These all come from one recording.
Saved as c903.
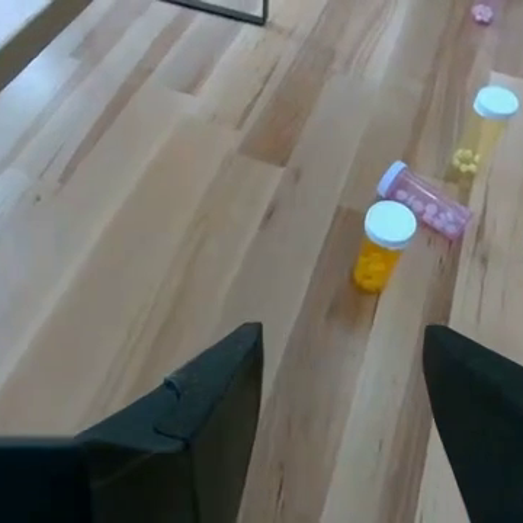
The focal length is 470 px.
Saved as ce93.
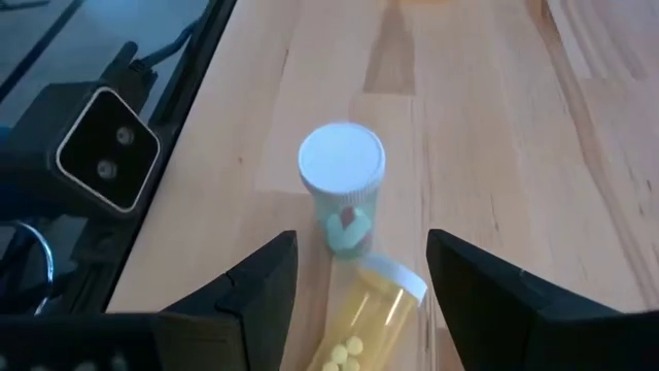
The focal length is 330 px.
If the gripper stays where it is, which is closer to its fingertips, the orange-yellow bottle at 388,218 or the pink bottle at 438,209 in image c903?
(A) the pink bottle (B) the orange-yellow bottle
(B) the orange-yellow bottle
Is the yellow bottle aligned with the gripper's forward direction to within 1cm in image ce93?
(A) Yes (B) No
(B) No
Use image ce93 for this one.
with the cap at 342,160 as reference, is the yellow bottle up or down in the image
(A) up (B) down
(B) down
